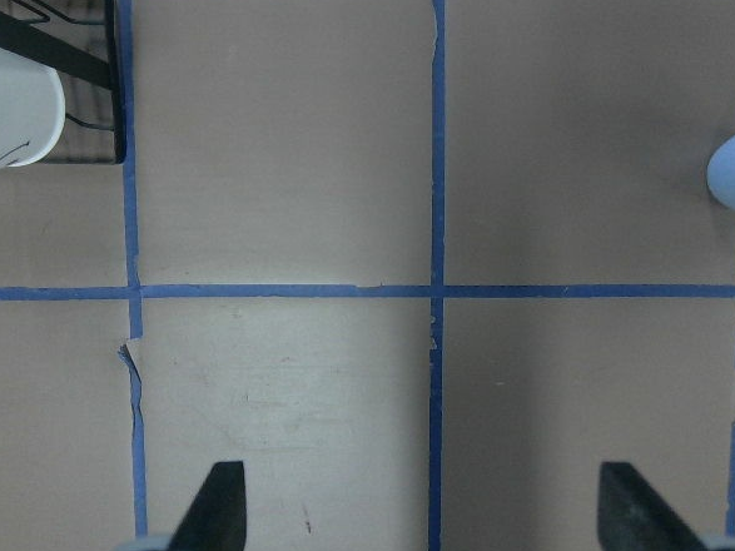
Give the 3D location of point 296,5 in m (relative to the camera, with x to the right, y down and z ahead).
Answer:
(-0.054, -0.206, 0.441)

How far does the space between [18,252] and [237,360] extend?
194 millimetres

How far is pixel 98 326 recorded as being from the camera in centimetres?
46.8

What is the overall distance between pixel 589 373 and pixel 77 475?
423 millimetres

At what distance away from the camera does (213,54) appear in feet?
1.463

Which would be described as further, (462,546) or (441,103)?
(462,546)

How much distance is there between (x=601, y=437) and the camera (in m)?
0.465

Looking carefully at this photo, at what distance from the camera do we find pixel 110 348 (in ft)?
1.539

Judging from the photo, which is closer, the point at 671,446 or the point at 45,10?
the point at 45,10

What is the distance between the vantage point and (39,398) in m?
0.474

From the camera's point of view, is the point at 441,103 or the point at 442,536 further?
the point at 442,536

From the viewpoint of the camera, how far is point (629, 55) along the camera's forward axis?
438 mm

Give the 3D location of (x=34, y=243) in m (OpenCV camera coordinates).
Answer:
(-0.265, -0.025, 0.463)

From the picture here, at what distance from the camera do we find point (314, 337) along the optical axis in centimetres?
46.4

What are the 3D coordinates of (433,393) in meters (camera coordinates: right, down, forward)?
(0.053, 0.095, 0.465)

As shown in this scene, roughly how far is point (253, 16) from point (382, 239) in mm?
197

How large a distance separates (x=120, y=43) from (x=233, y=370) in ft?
0.881

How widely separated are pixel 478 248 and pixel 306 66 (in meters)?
0.194

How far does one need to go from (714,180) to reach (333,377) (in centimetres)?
32.8

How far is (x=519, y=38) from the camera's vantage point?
43.9 centimetres

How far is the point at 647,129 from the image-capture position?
443 mm
